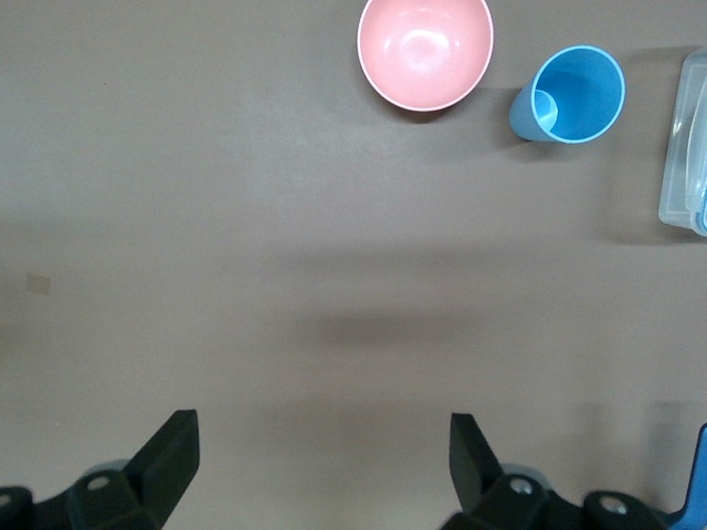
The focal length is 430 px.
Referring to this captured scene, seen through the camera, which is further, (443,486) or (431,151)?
(443,486)

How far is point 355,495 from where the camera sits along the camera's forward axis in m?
0.578

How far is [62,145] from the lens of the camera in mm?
499

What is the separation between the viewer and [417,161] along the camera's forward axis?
1.621 ft

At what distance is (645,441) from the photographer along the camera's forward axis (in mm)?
553

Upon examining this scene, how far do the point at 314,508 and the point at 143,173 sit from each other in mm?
490

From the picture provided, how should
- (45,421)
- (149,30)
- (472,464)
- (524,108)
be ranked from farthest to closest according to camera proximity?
1. (45,421)
2. (149,30)
3. (524,108)
4. (472,464)

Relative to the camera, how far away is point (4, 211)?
0.515m

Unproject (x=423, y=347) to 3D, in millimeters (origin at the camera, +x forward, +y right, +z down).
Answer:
(535, 84, 101)

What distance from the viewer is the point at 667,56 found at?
467mm

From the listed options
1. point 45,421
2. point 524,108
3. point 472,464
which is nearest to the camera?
point 472,464

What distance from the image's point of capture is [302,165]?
497mm

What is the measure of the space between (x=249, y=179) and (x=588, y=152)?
0.394 m

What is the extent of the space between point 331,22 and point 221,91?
5.72 inches

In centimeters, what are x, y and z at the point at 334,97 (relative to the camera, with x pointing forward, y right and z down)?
(48.3, -2.5, -19.1)

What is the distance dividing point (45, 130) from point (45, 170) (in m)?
0.046

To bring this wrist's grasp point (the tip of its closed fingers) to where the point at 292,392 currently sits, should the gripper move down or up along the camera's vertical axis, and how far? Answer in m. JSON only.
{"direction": "down", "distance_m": 0.102}

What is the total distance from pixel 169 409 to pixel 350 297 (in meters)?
0.284

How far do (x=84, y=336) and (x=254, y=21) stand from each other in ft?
1.434

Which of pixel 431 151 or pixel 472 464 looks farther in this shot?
pixel 431 151

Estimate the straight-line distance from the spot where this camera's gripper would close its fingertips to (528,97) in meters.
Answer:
0.361

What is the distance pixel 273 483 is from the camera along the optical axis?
22.73 inches

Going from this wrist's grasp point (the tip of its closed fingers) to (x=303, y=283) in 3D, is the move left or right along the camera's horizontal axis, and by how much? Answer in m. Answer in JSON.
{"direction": "left", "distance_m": 0.054}

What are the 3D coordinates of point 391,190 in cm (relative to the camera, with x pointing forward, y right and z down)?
(50.0, 4.1, -8.9)

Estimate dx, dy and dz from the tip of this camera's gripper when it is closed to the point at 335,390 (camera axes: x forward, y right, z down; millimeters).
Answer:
(384, -16, 99)

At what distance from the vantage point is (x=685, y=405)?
54.3 centimetres
